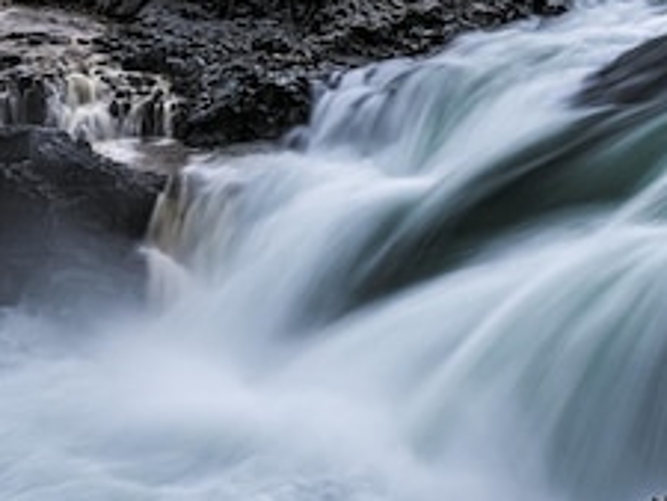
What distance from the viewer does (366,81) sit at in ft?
45.7

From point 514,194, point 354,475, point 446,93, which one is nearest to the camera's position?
point 354,475

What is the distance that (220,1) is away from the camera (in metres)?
16.2

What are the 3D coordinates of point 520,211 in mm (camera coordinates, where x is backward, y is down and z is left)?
(-11314, -309, -1510)

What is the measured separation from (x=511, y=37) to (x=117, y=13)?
490 cm

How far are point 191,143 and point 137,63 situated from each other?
1.72 metres

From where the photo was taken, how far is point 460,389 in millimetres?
9305

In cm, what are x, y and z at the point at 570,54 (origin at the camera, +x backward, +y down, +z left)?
(-1411, -196, -238)

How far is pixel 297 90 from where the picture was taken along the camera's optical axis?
45.1 feet

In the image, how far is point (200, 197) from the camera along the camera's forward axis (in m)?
12.5

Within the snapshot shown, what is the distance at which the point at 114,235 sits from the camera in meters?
12.3

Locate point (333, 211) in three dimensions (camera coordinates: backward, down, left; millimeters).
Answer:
(-12038, -329, 1)

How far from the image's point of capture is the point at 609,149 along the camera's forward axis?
11.7 metres

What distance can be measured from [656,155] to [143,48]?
6.07 m

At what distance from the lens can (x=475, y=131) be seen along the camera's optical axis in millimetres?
13002

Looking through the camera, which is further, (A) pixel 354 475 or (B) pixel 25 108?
(B) pixel 25 108

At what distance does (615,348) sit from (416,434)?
1396mm

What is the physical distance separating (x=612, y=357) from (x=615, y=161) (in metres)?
2.96

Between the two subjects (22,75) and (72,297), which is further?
(22,75)

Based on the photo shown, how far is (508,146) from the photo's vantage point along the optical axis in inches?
491

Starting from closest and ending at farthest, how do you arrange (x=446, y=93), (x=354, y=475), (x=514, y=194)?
(x=354, y=475)
(x=514, y=194)
(x=446, y=93)

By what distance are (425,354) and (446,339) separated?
0.19 m
